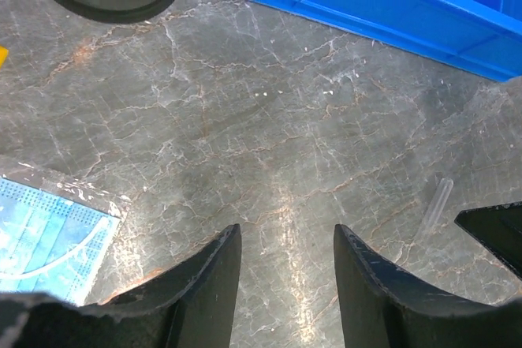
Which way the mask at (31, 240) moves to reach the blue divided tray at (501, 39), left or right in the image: right.
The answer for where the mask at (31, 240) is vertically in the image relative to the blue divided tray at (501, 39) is down.
